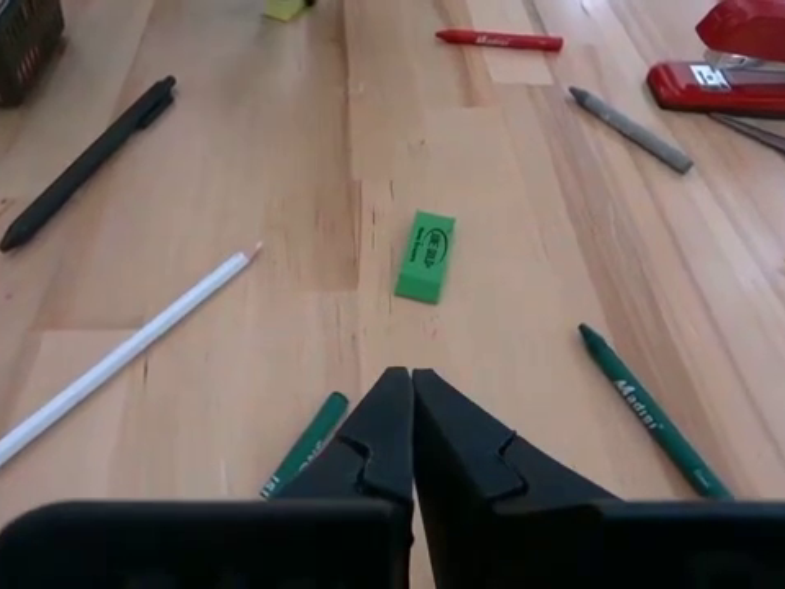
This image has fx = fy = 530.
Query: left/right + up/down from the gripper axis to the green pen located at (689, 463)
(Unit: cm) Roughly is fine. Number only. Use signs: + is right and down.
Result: 11, 7
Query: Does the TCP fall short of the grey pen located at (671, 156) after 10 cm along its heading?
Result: Yes.
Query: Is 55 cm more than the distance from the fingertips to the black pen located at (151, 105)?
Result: Yes.
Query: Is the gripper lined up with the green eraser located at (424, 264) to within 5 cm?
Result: Yes.
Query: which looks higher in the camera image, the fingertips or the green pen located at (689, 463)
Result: The fingertips.
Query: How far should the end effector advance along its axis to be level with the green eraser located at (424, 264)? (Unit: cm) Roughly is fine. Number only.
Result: 14
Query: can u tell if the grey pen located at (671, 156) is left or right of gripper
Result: right
